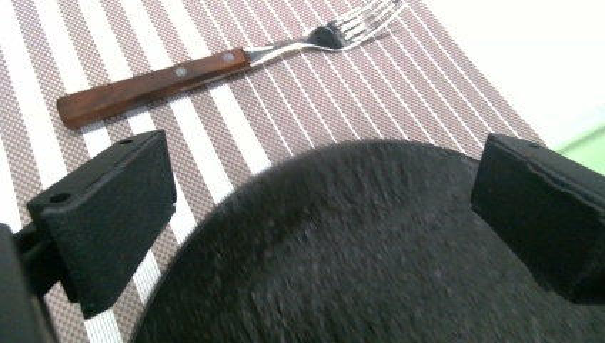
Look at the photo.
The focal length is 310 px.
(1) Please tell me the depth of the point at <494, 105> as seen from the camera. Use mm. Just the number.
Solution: 193
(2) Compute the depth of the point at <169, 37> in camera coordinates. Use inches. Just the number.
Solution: 7.2
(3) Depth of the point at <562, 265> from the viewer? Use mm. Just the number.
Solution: 64
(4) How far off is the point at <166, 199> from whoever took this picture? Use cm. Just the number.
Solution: 8.4
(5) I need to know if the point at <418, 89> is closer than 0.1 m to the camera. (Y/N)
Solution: N
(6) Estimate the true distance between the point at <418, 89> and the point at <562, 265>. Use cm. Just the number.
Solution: 14.5
